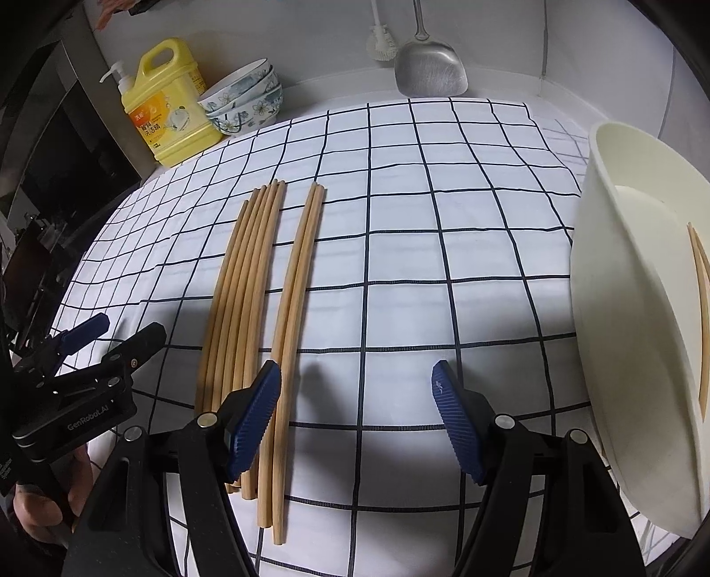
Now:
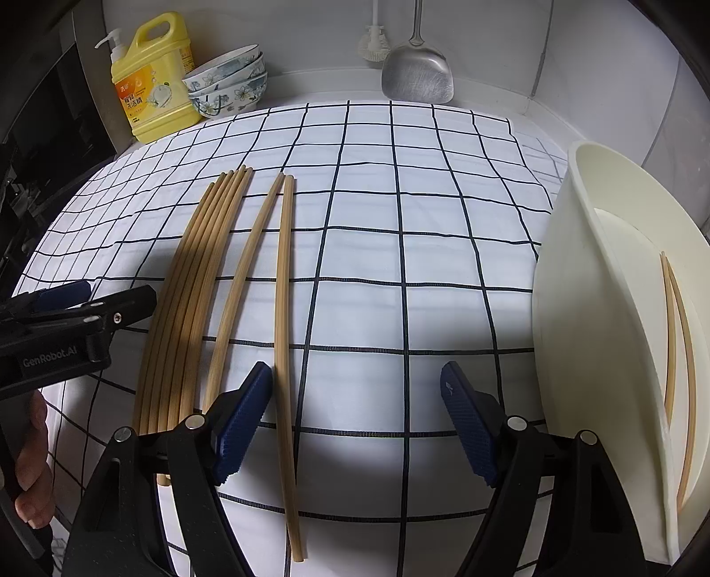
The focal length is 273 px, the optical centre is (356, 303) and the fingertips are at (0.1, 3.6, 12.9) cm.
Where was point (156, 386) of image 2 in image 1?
[215, 399]
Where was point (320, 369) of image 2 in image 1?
[378, 370]
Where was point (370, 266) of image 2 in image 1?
[415, 267]
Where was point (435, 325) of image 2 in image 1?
[483, 318]
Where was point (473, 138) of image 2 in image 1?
[494, 127]
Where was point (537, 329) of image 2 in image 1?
[577, 314]
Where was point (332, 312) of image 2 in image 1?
[385, 315]
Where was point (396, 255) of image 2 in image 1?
[438, 254]
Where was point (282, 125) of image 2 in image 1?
[306, 135]
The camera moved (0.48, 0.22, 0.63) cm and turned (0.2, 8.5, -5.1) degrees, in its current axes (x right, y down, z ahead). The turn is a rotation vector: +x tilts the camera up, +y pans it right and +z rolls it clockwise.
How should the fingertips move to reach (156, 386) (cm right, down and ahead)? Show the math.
Same point in image 1: (215, 399)
Lens distortion: too large to triangulate
Depth by eye ≈ 11.0 cm
Right of the camera ≈ -10.5 cm
Down from the camera ≈ 4.4 cm
Offset = (right, down, depth) - fingertips = (-10.5, 4.4, 11.0) - (0.1, 3.6, 12.9) = (-10.6, 0.8, -1.9) cm
Between the fingers? no
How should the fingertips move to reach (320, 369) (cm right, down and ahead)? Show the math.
Same point in image 1: (378, 370)
Lens distortion: too large to triangulate
Depth by eye ≈ 12.1 cm
Right of the camera = (x - centre x) * depth / focal length = (320 - 356) * 12.1 / 273 = -1.6 cm
Down from the camera = (y - centre y) * depth / focal length = (369 - 303) * 12.1 / 273 = 2.9 cm
Offset = (right, down, depth) - fingertips = (-1.6, 2.9, 12.1) - (0.1, 3.6, 12.9) = (-1.7, -0.7, -0.8) cm
Between the fingers? yes
